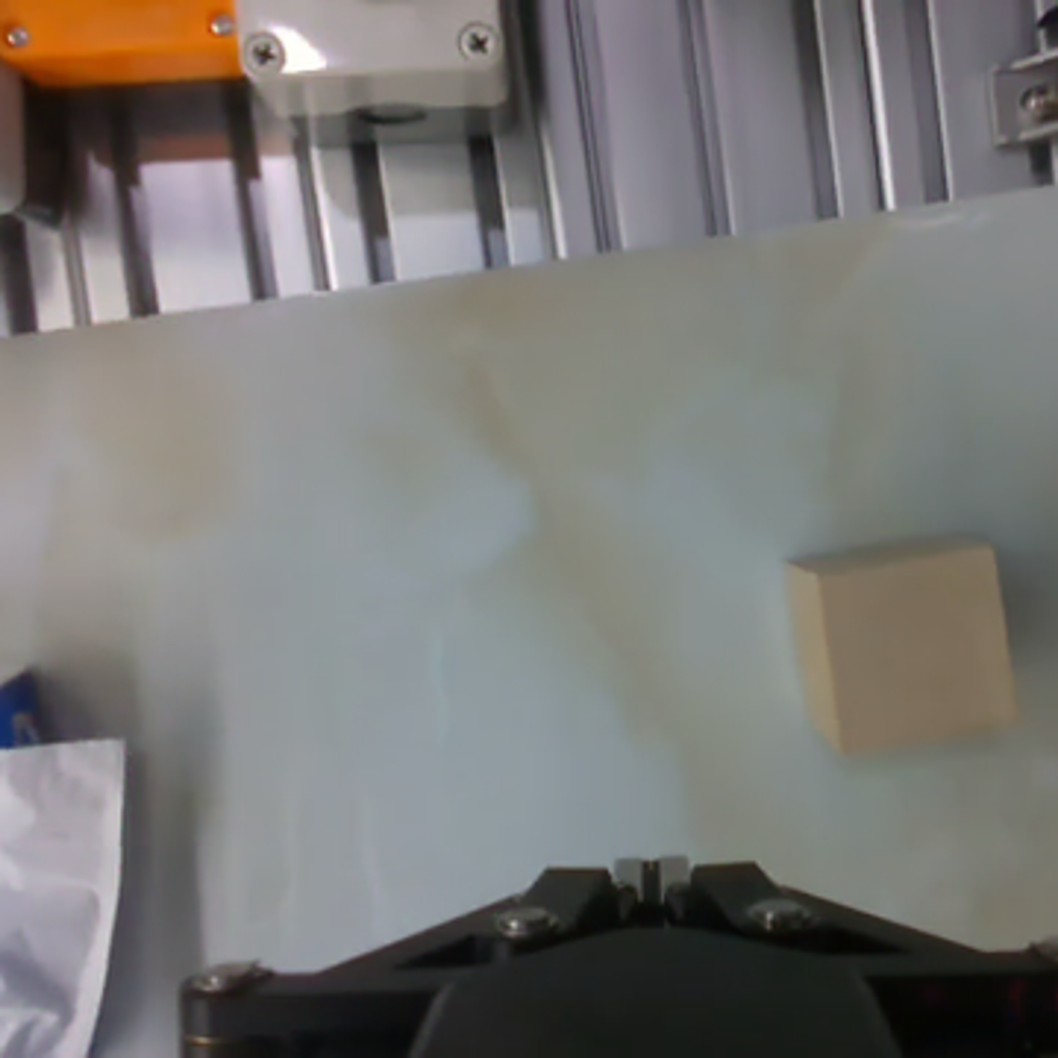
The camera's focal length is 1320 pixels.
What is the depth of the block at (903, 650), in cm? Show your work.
Real size ~ 6.4 cm
Endpoints: (887, 548), (919, 743)
Size in pixels = sqrt((919 - 887)**2 + (743 - 548)**2) = 198 px
Depth = focal length * real size / size in pixels = 1320 * 6.4 / 198 = 42.7 cm
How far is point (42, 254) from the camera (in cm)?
45.1
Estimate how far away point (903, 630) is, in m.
0.425
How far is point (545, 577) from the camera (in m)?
0.471
